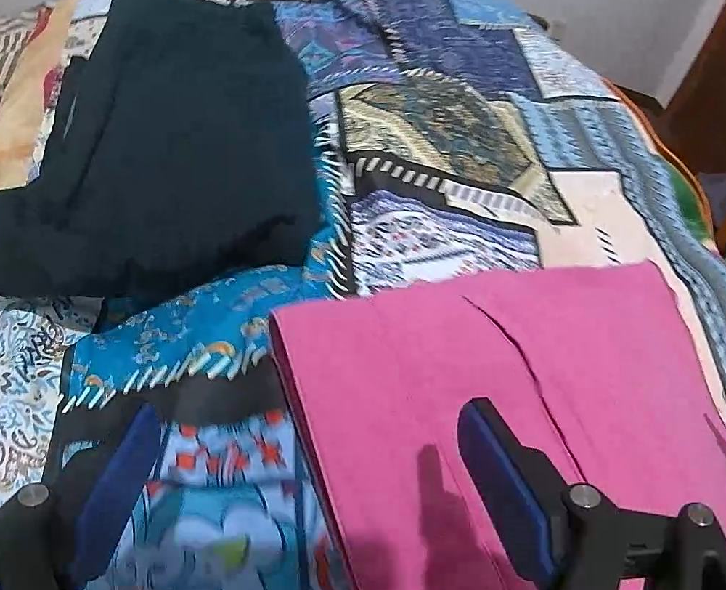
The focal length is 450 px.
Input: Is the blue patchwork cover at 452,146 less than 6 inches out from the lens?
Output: No.
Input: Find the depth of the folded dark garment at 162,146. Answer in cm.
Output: 29.2 centimeters.
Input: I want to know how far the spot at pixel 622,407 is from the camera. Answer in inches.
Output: 8.0 inches.
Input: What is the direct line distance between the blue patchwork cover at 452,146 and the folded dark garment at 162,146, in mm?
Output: 229 millimeters.
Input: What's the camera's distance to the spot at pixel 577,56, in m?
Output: 1.627 meters.
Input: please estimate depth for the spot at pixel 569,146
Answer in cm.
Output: 46.0 centimeters.
